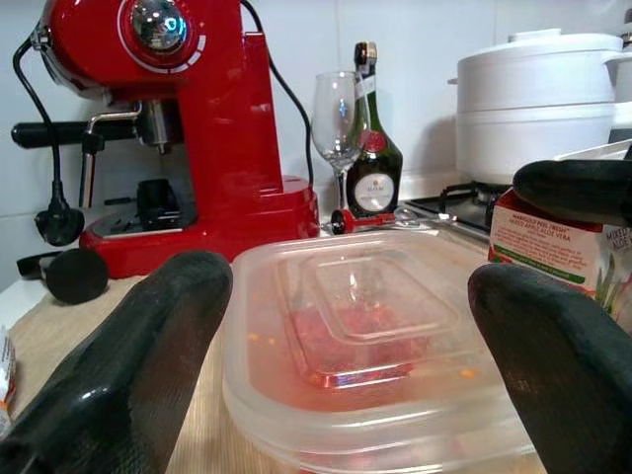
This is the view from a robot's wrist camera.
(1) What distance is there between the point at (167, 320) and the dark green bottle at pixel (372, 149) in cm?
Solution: 51.7
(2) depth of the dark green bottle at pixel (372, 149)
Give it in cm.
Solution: 55.5
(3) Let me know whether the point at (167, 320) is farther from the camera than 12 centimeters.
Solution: no
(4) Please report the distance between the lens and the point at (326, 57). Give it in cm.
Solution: 62.5
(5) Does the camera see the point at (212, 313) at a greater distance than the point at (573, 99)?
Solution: no
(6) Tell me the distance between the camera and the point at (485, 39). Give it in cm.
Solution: 69.2
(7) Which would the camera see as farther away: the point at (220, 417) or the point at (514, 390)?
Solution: point at (220, 417)
